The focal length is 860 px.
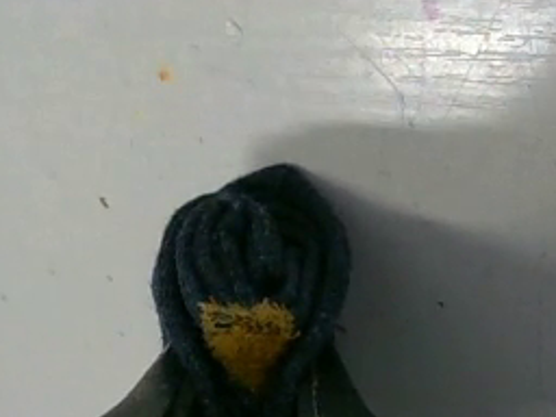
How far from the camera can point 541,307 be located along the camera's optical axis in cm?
12.7

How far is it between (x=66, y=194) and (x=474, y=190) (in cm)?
10.7

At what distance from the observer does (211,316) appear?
0.420 ft

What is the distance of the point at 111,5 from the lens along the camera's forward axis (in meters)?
0.16

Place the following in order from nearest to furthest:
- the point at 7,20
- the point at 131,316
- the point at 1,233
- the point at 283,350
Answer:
1. the point at 283,350
2. the point at 7,20
3. the point at 131,316
4. the point at 1,233

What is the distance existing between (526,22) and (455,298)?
4.8cm

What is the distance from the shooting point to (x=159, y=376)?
0.12 meters

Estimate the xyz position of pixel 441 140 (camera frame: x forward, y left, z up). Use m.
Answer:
(0.125, -0.024, 0.010)

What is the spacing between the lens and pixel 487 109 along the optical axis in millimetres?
118

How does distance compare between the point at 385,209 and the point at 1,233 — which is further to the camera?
the point at 1,233

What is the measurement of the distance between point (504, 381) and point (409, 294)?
0.069 feet

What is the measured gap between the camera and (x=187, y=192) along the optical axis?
0.553ft

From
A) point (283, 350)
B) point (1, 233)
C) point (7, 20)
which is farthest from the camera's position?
point (1, 233)

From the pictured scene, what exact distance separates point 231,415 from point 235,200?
0.111 ft

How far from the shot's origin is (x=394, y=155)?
13.2 centimetres

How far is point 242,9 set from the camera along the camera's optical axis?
0.452ft

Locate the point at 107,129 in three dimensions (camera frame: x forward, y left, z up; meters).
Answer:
(0.176, 0.035, 0.016)

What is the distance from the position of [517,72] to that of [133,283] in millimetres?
113

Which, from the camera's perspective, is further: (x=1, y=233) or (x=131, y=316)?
(x=1, y=233)

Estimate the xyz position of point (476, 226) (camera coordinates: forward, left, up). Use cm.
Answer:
(12.8, -3.0, -0.3)

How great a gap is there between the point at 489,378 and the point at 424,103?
49mm

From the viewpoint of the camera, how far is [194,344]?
13.0cm

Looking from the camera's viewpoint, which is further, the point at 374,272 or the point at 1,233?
the point at 1,233
